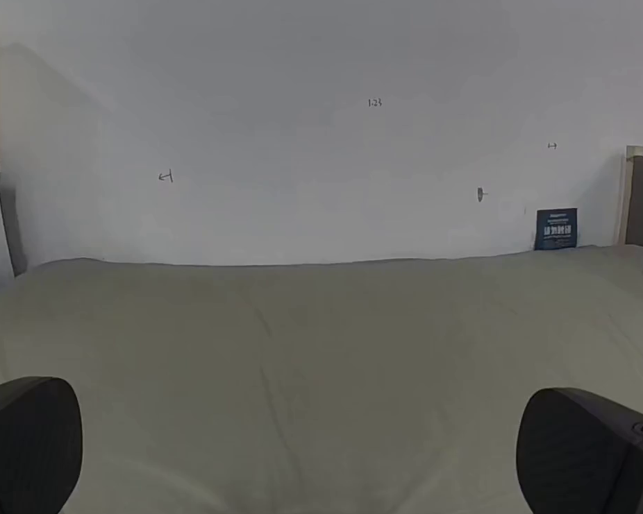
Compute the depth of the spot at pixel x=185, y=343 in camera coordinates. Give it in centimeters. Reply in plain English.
I'd estimate 70.5 centimeters.
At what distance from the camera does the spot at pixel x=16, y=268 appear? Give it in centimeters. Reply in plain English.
Roughly 121.6 centimeters from the viewpoint.
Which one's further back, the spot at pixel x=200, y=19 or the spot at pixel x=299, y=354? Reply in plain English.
I'd go with the spot at pixel x=200, y=19.
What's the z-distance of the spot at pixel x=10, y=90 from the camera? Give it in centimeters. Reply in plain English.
Depth: 101.3 centimeters.
